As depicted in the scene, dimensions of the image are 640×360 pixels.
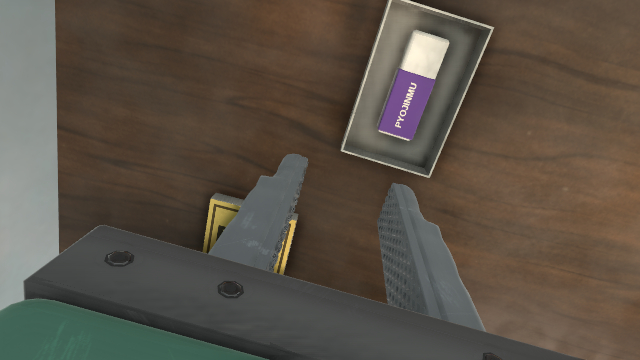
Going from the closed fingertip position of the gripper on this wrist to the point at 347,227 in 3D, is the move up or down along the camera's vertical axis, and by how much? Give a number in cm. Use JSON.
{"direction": "down", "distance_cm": 2.9}

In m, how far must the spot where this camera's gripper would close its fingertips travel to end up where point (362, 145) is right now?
0.069

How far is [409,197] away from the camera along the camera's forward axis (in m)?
0.166

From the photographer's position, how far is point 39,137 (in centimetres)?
57.6

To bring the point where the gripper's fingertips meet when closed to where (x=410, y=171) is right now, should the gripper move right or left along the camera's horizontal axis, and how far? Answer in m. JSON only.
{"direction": "right", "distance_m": 0.045}

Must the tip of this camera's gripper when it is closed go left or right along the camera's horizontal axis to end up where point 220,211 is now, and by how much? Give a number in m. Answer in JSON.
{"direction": "left", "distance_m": 0.082}

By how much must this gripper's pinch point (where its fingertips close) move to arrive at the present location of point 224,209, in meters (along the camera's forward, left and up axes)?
(0.075, 0.079, -0.015)

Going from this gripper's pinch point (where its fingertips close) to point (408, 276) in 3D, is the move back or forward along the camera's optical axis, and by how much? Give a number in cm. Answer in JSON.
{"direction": "back", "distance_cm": 6.8}

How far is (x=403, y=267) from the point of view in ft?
0.404

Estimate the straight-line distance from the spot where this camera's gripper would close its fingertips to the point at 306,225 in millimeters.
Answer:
93

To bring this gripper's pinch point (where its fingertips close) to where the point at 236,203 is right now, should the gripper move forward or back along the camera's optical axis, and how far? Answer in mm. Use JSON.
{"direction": "forward", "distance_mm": 75}

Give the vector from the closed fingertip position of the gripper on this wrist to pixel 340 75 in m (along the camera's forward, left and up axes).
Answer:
(0.047, -0.001, 0.071)

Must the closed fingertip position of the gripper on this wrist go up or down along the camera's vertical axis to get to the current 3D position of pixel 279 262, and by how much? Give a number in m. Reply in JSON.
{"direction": "down", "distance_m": 0.055}

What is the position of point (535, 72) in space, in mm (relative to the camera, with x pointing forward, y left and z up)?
(223, -130, 65)

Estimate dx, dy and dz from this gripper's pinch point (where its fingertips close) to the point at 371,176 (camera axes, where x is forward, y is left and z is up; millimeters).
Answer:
(69, -24, 8)

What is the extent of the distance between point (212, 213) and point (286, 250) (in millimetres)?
59

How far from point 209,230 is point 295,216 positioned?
6.3 cm

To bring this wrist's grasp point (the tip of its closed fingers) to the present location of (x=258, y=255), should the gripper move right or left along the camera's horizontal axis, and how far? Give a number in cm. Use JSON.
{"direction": "left", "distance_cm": 2.8}

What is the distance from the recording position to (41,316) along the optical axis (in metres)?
0.051

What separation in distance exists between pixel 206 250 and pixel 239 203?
4.6 centimetres
